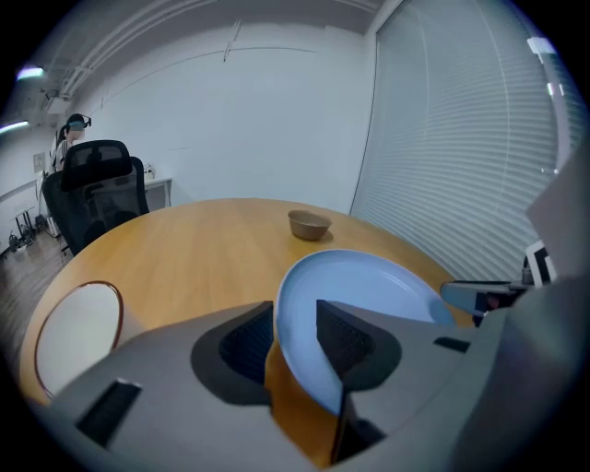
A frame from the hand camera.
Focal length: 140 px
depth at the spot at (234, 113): 93.2 centimetres
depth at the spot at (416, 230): 47.0 centimetres
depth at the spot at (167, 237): 23.8 centimetres
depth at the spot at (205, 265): 19.4 centimetres
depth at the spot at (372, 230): 47.6 centimetres
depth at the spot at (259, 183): 122.8 centimetres
